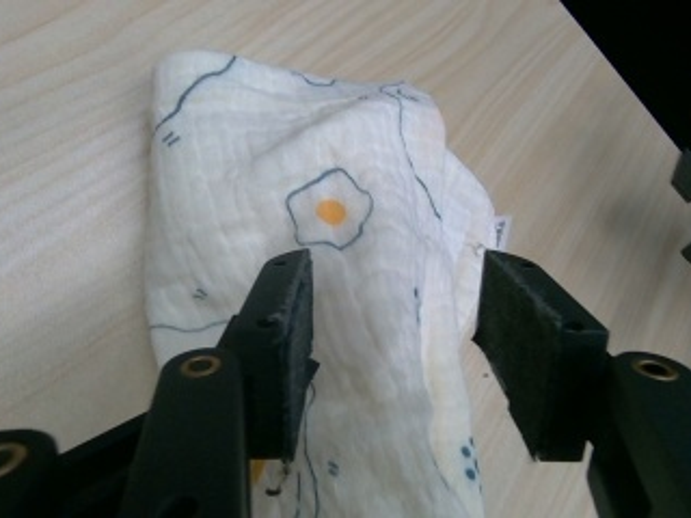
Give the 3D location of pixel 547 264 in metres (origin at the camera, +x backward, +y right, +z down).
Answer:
(-0.241, 0.105, 0.003)

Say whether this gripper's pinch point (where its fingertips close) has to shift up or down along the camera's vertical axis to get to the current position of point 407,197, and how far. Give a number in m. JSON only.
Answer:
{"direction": "up", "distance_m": 0.028}

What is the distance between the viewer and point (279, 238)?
14.7 centimetres

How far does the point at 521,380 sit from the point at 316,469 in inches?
2.30

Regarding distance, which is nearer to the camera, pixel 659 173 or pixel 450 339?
pixel 450 339

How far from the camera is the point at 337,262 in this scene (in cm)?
13.8

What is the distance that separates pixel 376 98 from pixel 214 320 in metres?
0.10

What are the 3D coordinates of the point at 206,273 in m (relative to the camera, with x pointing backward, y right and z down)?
(-0.144, -0.042, 0.004)

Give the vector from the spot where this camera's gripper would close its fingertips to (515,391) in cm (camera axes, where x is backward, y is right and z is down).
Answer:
(2.6, 2.0, 1.7)

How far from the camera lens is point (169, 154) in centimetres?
14.8

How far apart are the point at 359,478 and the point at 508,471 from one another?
0.11 m

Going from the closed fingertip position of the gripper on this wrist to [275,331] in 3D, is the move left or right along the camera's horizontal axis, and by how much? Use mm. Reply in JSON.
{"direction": "left", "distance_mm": 23}

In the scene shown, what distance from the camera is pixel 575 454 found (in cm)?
7.7

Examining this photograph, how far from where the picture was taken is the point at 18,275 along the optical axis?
0.14 metres

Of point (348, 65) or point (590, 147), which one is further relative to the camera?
point (590, 147)

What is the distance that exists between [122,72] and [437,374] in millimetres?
155

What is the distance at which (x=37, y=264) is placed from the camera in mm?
141

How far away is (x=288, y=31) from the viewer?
212 millimetres

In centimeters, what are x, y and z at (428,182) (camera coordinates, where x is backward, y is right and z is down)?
(-17.5, 3.1, -2.9)

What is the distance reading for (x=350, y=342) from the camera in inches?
4.95

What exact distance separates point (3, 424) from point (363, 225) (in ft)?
0.37

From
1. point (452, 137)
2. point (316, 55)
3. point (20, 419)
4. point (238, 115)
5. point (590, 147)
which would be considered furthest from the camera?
point (590, 147)

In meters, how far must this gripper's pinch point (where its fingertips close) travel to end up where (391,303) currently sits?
0.02

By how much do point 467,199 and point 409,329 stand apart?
0.10 m

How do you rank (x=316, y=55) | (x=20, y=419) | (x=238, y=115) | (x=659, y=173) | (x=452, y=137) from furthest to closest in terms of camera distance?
1. (x=659, y=173)
2. (x=452, y=137)
3. (x=316, y=55)
4. (x=238, y=115)
5. (x=20, y=419)

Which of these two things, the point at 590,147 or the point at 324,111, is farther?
the point at 590,147

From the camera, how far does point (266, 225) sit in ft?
0.48
